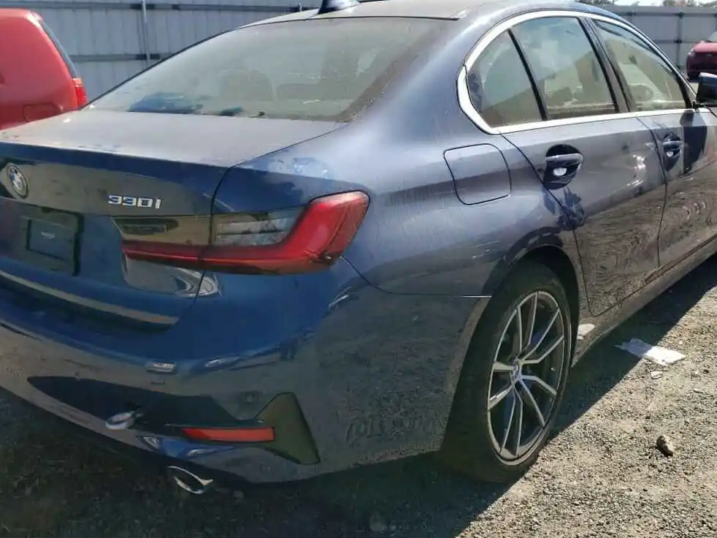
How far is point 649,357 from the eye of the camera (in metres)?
3.75

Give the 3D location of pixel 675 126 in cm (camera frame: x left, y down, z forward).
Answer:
(-152, -68, 365)

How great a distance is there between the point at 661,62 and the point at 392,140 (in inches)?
92.9

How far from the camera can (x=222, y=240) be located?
188 cm

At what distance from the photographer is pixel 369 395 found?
2073 millimetres

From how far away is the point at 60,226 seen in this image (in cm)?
215

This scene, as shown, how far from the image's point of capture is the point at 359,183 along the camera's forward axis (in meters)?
2.01

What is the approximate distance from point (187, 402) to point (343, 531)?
82cm

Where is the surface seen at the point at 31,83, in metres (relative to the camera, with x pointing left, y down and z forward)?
(2.36, -1.34, 5.46)

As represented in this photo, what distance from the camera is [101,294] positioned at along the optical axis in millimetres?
2052

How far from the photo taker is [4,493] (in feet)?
8.51

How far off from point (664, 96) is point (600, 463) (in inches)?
77.4

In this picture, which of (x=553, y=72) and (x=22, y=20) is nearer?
(x=553, y=72)

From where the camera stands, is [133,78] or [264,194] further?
[133,78]

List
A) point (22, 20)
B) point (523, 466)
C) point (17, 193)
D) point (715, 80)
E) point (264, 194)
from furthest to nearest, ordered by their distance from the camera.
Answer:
point (22, 20), point (715, 80), point (523, 466), point (17, 193), point (264, 194)

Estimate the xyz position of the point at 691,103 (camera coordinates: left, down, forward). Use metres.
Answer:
(-1.77, -0.88, 4.04)

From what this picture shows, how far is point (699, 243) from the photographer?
4.05 metres

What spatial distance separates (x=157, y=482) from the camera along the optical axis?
2.65 metres

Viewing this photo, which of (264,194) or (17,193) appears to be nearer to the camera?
(264,194)

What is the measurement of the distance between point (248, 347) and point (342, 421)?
13.9 inches

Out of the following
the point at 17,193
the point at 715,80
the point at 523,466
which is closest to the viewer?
the point at 17,193

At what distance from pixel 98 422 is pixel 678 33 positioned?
88.8ft

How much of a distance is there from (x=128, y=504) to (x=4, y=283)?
831mm
